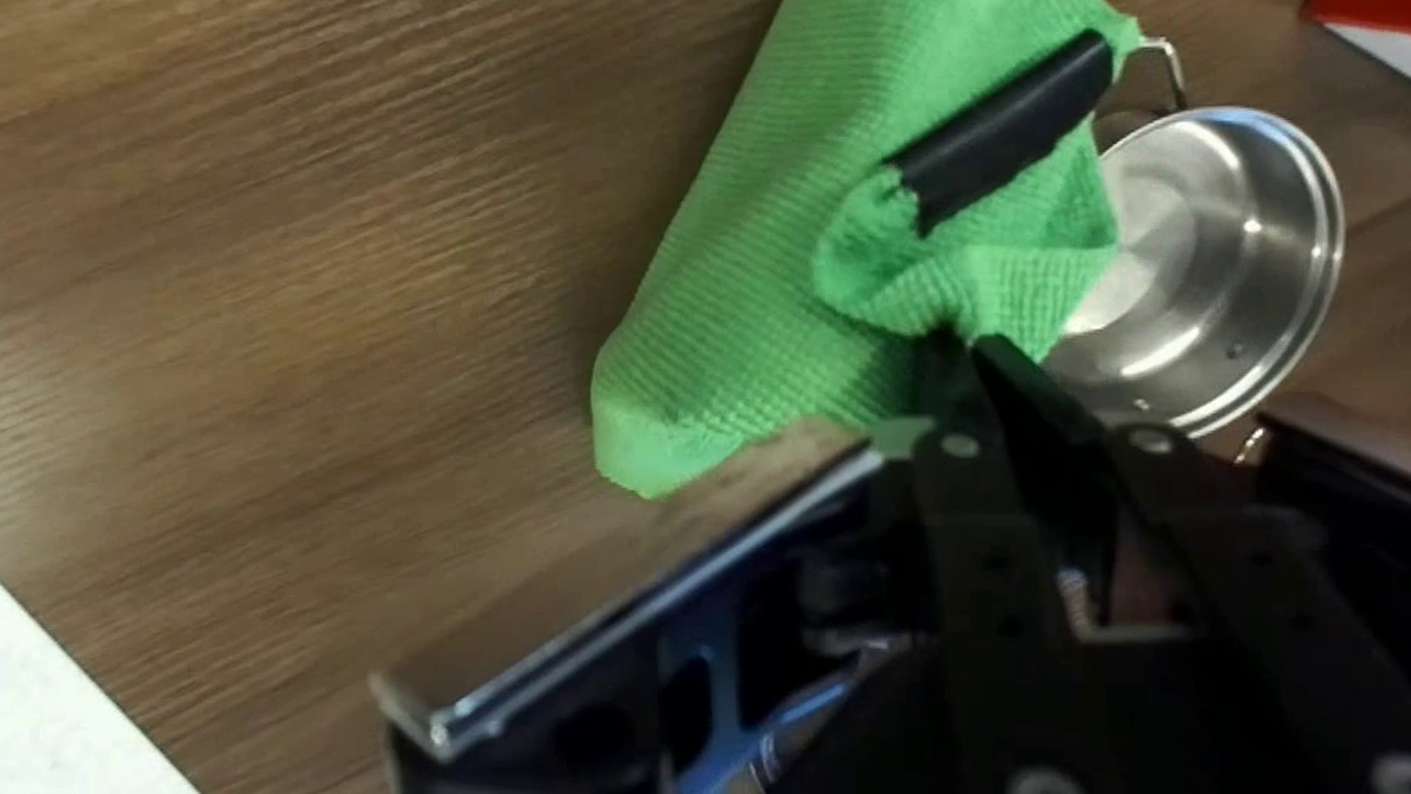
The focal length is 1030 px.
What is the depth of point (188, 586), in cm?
27.0
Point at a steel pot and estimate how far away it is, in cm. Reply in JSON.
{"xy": [1225, 263], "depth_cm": 30.0}
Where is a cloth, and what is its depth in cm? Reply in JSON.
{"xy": [788, 248], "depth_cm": 17.3}
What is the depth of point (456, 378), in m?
0.27
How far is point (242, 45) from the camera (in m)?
0.22
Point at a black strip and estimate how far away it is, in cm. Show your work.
Location: (1003, 129)
Edge pixels: (987, 93), (1032, 164)
Size in the image = √((1032 - 987)² + (164 - 93)²) = 84 px
Actual size ≈ 1.4 cm
Depth = focal length · actual size / size in the image = 1030 · 1.4 / 84 = 17.2 cm
